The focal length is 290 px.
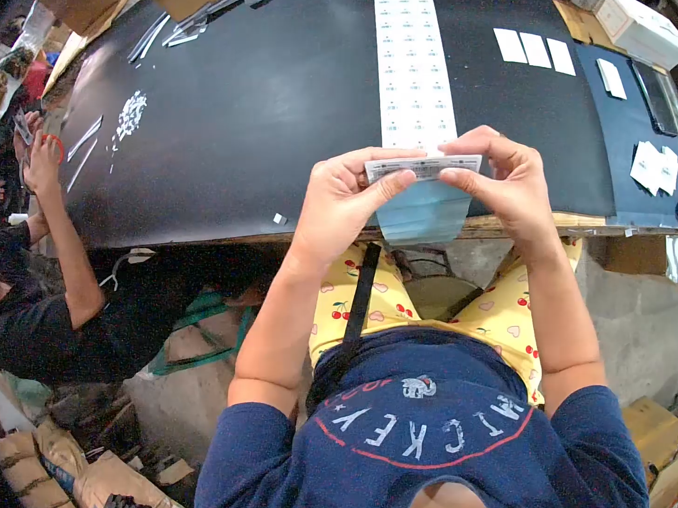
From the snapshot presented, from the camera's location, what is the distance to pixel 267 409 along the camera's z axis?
0.840ft

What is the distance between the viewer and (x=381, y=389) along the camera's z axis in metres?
0.277

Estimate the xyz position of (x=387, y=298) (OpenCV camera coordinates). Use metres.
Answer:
(0.076, 0.070, 0.442)

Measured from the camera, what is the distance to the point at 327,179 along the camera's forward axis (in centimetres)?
22.4

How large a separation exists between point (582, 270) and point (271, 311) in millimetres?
1302

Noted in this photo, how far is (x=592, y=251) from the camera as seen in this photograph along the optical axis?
2.869 ft

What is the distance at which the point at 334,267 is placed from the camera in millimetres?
472

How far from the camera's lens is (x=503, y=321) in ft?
1.241

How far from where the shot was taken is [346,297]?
0.441 m

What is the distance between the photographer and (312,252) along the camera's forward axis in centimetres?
23.3

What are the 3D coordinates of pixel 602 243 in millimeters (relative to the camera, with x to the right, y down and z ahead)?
(1136, -43, 848)

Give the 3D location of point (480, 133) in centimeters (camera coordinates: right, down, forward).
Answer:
(12.2, -10.8, 21.3)

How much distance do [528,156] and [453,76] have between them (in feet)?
0.675

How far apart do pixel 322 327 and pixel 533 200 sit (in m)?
0.355

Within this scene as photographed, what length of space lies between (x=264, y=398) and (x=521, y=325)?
37.7 centimetres

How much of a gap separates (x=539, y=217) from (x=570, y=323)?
0.132 metres

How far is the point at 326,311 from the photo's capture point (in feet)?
1.478
